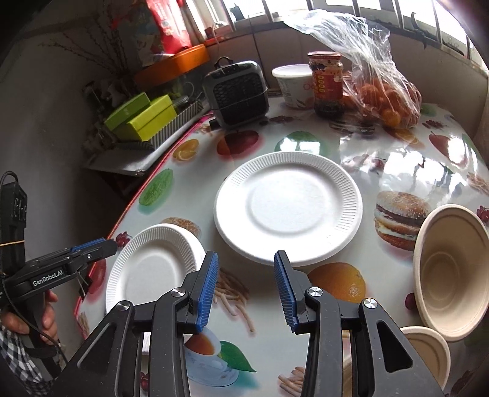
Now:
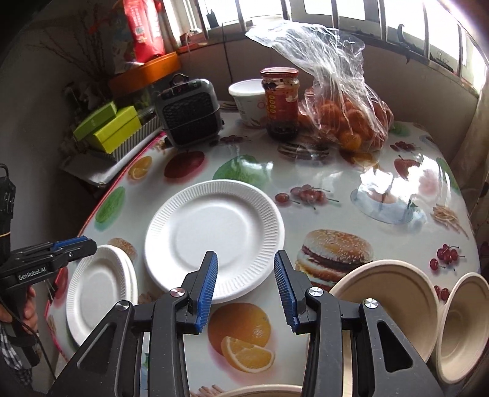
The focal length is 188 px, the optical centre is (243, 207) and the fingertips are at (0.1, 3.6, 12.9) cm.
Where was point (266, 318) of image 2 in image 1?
[360, 275]
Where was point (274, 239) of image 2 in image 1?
[353, 200]
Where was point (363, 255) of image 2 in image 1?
[424, 211]
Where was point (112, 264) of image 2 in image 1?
[171, 244]
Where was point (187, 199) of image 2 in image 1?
[254, 169]
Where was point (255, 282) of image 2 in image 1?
[343, 242]
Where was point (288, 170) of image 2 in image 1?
[345, 143]
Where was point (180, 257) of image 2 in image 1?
[259, 223]
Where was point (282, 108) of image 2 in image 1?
[331, 88]
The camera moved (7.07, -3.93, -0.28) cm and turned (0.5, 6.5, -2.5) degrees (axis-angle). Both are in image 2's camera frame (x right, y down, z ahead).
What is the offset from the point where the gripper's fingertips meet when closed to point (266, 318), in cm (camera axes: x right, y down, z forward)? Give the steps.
Same point in image 1: (360, 275)
Lens distortion: too large to triangulate
Depth by eye ≈ 16.5 cm
Right of the camera ≈ 2.3 cm
Down from the camera ≈ 11.1 cm
Offset = (right, down, depth) - fingertips = (2.3, 11.1, 16.5) - (0.1, 3.6, 12.9) = (2.2, 7.5, 3.6) cm
Between the fingers? no
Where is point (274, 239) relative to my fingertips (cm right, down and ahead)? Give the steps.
Same point in image 1: (353, 200)
Lens distortion: too large to triangulate
Depth by eye ≈ 20.8 cm
Right of the camera = (x - centre x) · depth / focal length = (274 - 243) · 20.8 / 188 = 3.4 cm
Down from the camera = (y - centre y) · depth / focal length = (239 - 207) · 20.8 / 188 = 3.5 cm
Offset = (right, down, depth) - fingertips = (3.4, 3.5, 20.8) - (0.1, 3.6, 12.9) = (3.3, -0.1, 7.9) cm
Between the fingers? no
